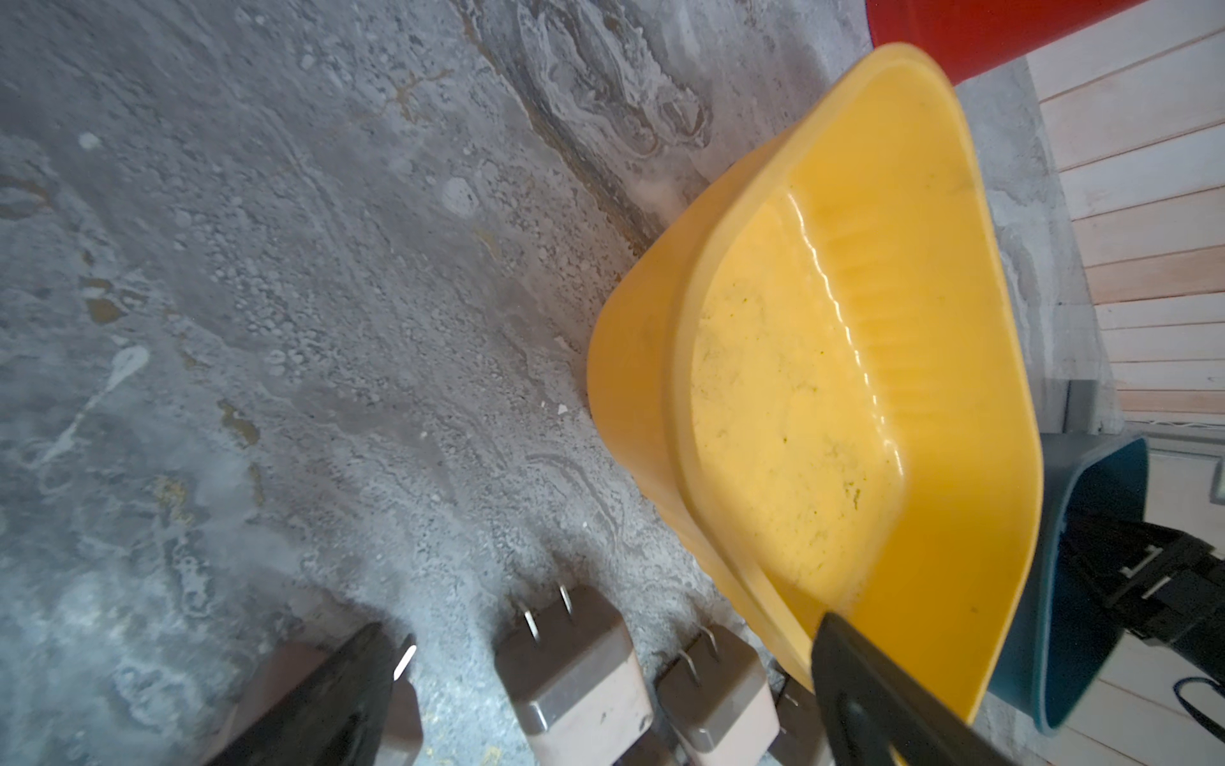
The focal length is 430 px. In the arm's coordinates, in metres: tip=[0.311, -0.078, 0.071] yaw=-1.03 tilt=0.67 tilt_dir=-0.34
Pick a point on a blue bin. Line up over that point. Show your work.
Blue bin: pixel (1061, 642)
Going straight down, the gripper lands at: (512, 544)
Offset right in the image ~ 0.408 m
Offset up in the image ~ -0.140 m
Image right, in the arm's axes = (cos(yaw), sin(yaw)) = (cos(-1.03), sin(-1.03)) = (0.515, -0.857)
Image up, in the arm's axes = (-sin(yaw), cos(yaw)) = (0.857, 0.515)
Move = offset right * image right + offset up * image up = 0.408 * (0.515, -0.857) + (-0.140) * (0.857, 0.515) = (0.090, -0.422) m
Target = tip + move = (0.311, -0.078) + (0.090, -0.422) = (0.401, -0.500) m
Length of the move = sqrt(0.090**2 + (-0.422)**2) = 0.431 m
Lined up to begin with (within 0.02 m)? 0.431 >= 0.02, so no
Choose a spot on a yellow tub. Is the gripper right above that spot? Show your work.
Yellow tub: pixel (810, 392)
Going straight down, the gripper lands at: (512, 544)
Offset right in the image ~ 0.150 m
Offset up in the image ~ 0.043 m
Image right, in the arm's axes = (cos(yaw), sin(yaw)) = (cos(-1.03), sin(-1.03)) = (0.515, -0.857)
Image up, in the arm's axes = (-sin(yaw), cos(yaw)) = (0.857, 0.515)
Move = offset right * image right + offset up * image up = 0.150 * (0.515, -0.857) + 0.043 * (0.857, 0.515) = (0.114, -0.106) m
Target = tip + move = (0.311, -0.078) + (0.114, -0.106) = (0.425, -0.184) m
Length of the move = sqrt(0.114**2 + (-0.106)**2) = 0.156 m
Lined up (within 0.02 m)? 0.156 >= 0.02, so no
